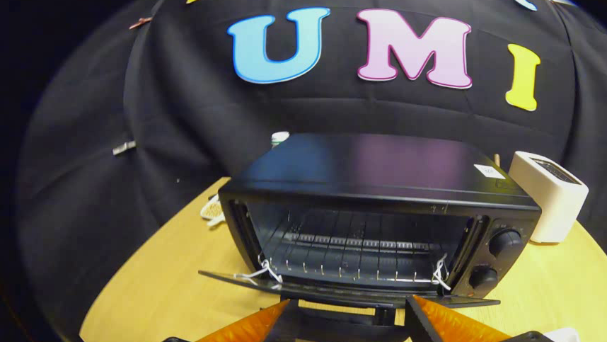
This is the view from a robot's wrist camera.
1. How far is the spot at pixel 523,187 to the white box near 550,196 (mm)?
~117 mm
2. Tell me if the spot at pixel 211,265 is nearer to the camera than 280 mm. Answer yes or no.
no
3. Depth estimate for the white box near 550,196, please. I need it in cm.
~24.5 cm
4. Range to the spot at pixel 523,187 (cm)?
~35.5 cm
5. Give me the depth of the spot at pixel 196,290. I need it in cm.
~30.8 cm
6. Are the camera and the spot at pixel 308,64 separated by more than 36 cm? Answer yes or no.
yes
